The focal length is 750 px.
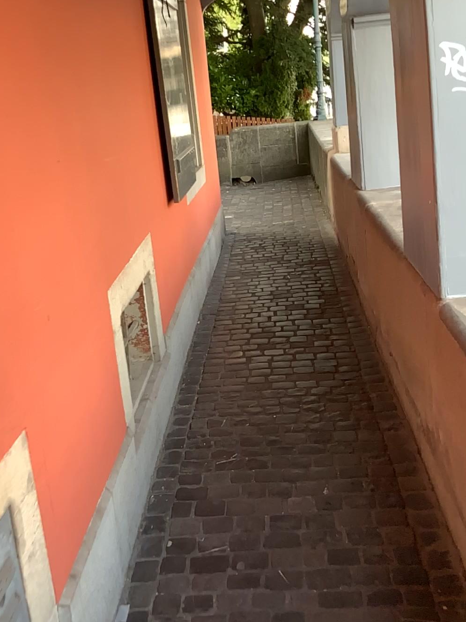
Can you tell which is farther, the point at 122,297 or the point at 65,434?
the point at 122,297

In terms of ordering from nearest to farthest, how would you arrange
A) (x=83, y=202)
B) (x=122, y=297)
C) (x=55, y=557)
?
(x=55, y=557)
(x=83, y=202)
(x=122, y=297)

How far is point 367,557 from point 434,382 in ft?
1.84

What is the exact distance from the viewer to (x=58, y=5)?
6.95 feet

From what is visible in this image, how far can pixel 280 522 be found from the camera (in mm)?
2501

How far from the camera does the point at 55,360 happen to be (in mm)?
1872

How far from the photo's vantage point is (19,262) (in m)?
1.66

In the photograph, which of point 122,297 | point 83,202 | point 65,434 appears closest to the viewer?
point 65,434

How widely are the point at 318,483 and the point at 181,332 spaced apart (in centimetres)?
180

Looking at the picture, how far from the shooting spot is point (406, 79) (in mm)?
2201

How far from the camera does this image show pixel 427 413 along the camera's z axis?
249 cm

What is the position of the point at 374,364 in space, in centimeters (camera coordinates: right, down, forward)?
(68, 26, 366)

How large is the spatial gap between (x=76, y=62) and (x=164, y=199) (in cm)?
155

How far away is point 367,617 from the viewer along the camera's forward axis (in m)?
2.06

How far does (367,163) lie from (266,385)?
5.02ft

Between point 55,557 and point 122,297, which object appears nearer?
point 55,557

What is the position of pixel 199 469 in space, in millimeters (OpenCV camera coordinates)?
(-128, 598, 2873)

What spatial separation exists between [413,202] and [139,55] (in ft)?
5.32

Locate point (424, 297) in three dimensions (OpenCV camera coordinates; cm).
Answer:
(61, -4, 241)

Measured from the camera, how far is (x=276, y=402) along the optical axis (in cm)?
337

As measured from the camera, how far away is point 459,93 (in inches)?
81.5

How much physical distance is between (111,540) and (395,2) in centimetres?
181

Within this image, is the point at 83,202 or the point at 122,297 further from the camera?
the point at 122,297
